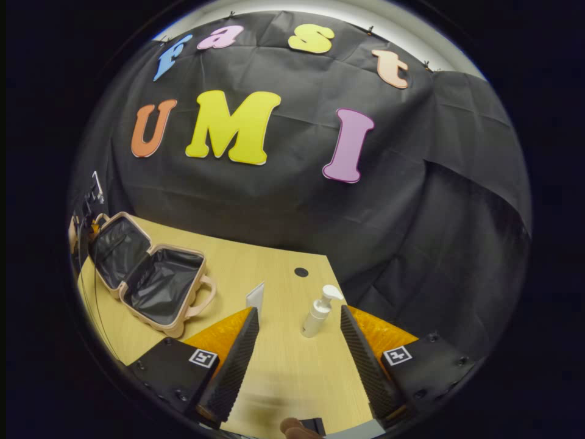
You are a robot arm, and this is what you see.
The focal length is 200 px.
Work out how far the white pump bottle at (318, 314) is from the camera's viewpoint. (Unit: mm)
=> In this image, the depth of the white pump bottle at (318, 314) is roughly 391 millimeters.
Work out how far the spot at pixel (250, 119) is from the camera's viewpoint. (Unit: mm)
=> In this image, the depth of the spot at pixel (250, 119) is roughly 607 millimeters.
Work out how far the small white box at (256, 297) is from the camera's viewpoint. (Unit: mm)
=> In this image, the depth of the small white box at (256, 297) is roughly 372 millimeters.
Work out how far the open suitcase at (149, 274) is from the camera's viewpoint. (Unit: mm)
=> In this image, the depth of the open suitcase at (149, 274) is roughly 489 millimeters.
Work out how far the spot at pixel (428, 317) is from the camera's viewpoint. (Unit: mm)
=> In this image, the depth of the spot at pixel (428, 317) is roughly 621 millimeters.
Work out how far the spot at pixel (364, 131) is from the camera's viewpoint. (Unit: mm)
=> In this image, the depth of the spot at pixel (364, 131) is roughly 629 millimeters.
